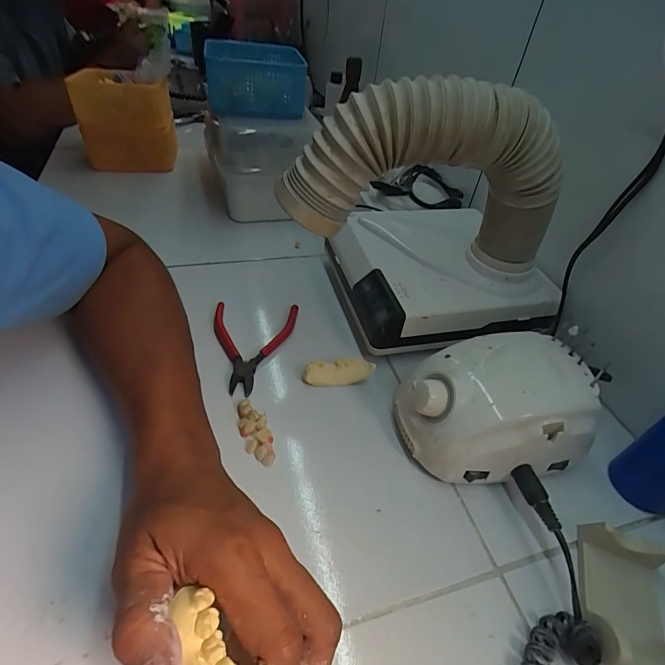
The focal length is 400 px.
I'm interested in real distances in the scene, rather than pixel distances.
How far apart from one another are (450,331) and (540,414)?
125mm

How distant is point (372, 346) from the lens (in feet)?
1.259

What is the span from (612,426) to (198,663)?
369 mm

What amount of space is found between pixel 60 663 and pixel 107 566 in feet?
0.158

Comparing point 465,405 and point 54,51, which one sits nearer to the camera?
point 465,405

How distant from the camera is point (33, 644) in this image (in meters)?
0.225

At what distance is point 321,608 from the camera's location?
199mm

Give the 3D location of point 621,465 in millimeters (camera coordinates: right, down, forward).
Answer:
(235, 108, 323)

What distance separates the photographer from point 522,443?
28.9 cm

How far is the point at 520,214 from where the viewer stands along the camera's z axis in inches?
13.48

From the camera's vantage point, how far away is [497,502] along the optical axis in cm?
31.4

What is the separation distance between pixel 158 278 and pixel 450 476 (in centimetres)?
30.5

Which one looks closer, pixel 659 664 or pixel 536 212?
pixel 659 664

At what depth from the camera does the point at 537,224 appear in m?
0.358

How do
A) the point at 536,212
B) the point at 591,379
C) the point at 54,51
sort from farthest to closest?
1. the point at 54,51
2. the point at 536,212
3. the point at 591,379

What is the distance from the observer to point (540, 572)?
0.280 m

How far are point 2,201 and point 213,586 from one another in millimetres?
271

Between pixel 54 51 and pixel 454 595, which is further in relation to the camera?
pixel 54 51

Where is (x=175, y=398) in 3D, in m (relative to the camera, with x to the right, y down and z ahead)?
(-0.116, 0.048, 0.292)

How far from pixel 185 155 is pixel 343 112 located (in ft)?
1.710

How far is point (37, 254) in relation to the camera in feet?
0.927

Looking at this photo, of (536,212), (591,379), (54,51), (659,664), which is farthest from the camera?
(54,51)

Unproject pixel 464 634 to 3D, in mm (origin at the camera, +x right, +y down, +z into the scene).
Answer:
(83, 189, 249)
